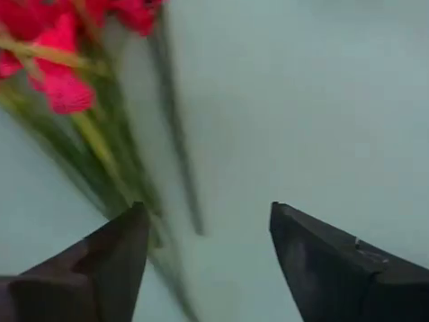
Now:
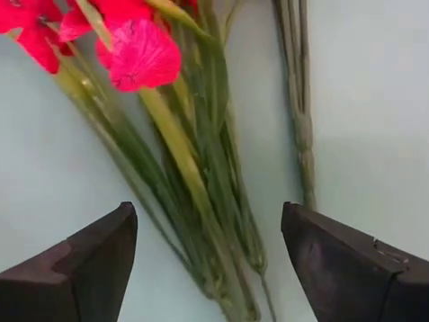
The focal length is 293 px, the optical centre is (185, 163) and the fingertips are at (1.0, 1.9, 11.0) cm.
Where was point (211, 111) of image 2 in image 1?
[113, 114]
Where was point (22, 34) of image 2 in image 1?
out of view
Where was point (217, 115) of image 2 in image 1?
[116, 116]
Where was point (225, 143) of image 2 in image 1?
[125, 131]
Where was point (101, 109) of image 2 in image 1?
[34, 119]
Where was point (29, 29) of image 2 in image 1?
out of view
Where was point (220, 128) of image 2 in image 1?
[119, 124]
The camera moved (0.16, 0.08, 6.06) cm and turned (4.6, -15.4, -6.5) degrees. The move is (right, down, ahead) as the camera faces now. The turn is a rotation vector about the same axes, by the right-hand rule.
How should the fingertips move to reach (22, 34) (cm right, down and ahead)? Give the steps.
Match in image 1: out of view, so can't triangulate
Depth by eye ≈ 9.5 cm
Right of the camera = (x − centre x) × depth / focal length = (22 − 185) × 9.5 / 293 = -5.3 cm
Down from the camera = (y − centre y) × depth / focal length = (34 − 163) × 9.5 / 293 = -4.2 cm
Offset = (right, down, depth) − fingertips = (-5.3, -4.2, 9.5) − (1.0, 1.9, 11.0) = (-6.3, -6.1, -1.5) cm
Between the fingers? no
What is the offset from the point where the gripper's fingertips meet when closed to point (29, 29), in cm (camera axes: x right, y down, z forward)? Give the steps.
Match in image 1: out of view, so can't triangulate
Depth by eye ≈ 9.5 cm
Right of the camera = (x − centre x) × depth / focal length = (29 − 185) × 9.5 / 293 = -5.1 cm
Down from the camera = (y − centre y) × depth / focal length = (29 − 163) × 9.5 / 293 = -4.3 cm
Offset = (right, down, depth) − fingertips = (-5.1, -4.3, 9.5) − (1.0, 1.9, 11.0) = (-6.1, -6.2, -1.5) cm
Between the fingers? no
